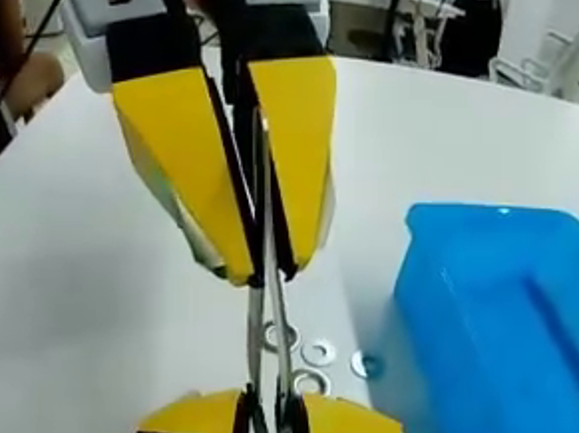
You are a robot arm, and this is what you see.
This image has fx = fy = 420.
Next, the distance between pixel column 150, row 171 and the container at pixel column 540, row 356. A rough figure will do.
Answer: 0.22 metres
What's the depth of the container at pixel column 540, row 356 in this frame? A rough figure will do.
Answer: 0.19 metres
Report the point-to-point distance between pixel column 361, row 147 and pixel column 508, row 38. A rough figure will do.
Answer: 4.13 metres
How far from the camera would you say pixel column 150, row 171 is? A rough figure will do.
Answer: 0.08 metres
